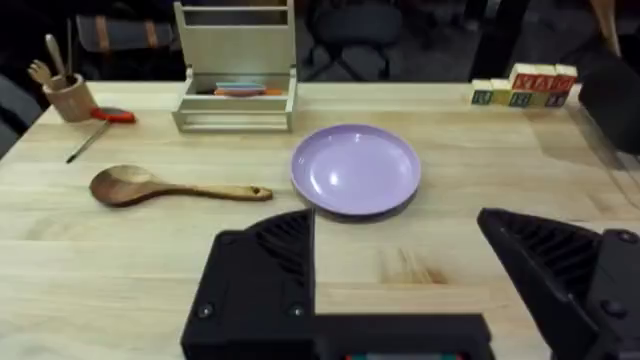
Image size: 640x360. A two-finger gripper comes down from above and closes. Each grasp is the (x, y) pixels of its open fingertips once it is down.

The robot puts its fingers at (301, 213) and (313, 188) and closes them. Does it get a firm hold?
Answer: No

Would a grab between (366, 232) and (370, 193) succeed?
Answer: Yes

